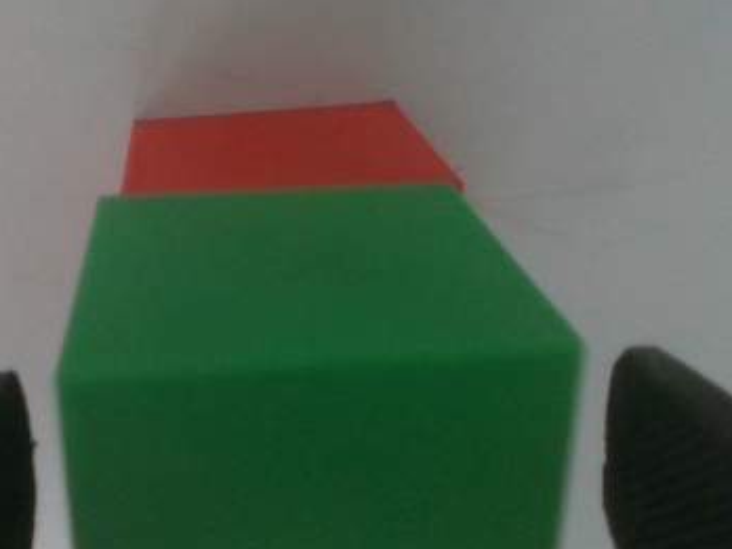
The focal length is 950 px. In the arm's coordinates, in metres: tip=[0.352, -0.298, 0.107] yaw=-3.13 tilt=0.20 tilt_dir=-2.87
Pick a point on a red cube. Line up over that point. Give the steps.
Red cube: pixel (282, 148)
Going straight down, the gripper lands at: (255, 258)
Offset right in the picture ≈ 0.003 m
Offset up in the picture ≈ 0.027 m
Picture right, in the arm's axes = (cos(yaw), sin(yaw)) = (cos(-3.13), sin(-3.13)) = (-1.000, -0.012)
Picture up, in the arm's axes = (-sin(yaw), cos(yaw)) = (0.012, -1.000)
Move = offset right × picture right + offset up × picture up = 0.003 × (-1.000, -0.012) + 0.027 × (0.012, -1.000) = (-0.003, -0.027) m
Target = tip + move = (0.352, -0.298) + (-0.003, -0.027) = (0.349, -0.325) m
Length of the move = √((-0.003)² + (-0.027)²) = 0.027 m
Lined up before moving (within 0.02 m)? 0.027 ≥ 0.02, so no
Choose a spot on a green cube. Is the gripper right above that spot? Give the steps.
Green cube: pixel (316, 373)
Going straight down, the gripper lands at: (255, 258)
Offset right in the picture ≈ -0.007 m, ignoring height (the point only appears right of the landing spot because of the viewpoint)
Offset up in the picture ≈ 0.027 m, ignoring height (the point only appears below the landing spot because of the viewpoint)
Picture right, in the arm's axes = (cos(yaw), sin(yaw)) = (cos(-3.13), sin(-3.13)) = (-1.000, -0.012)
Picture up, in the arm's axes = (-sin(yaw), cos(yaw)) = (0.012, -1.000)
Move = offset right × picture right + offset up × picture up = -0.007 × (-1.000, -0.012) + 0.027 × (0.012, -1.000) = (0.007, -0.027) m
Target = tip + move = (0.352, -0.298) + (0.007, -0.027) = (0.359, -0.325) m
Length of the move = √(0.007² + (-0.027)²) = 0.028 m
Lined up (within 0.02 m)? 0.028 ≥ 0.02, so no
